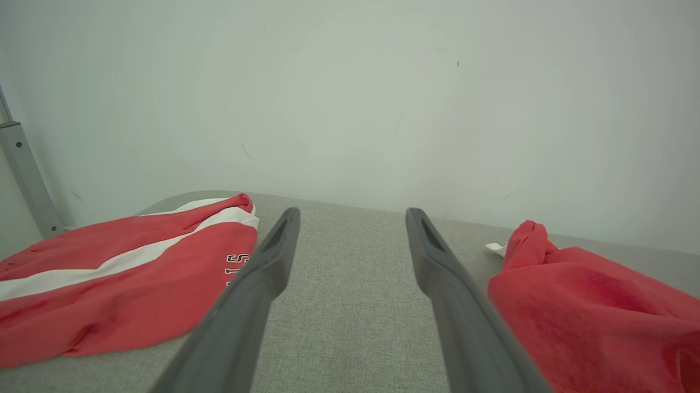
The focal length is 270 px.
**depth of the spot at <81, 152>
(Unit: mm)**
565 mm.

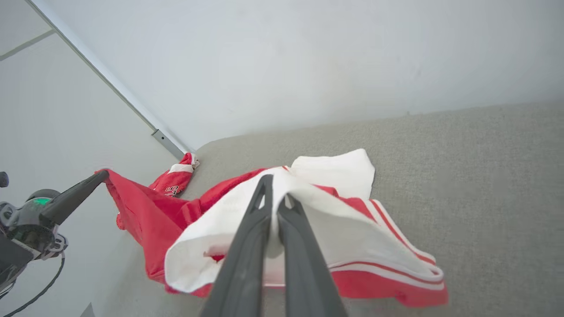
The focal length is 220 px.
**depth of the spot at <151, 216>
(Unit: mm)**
234 mm.

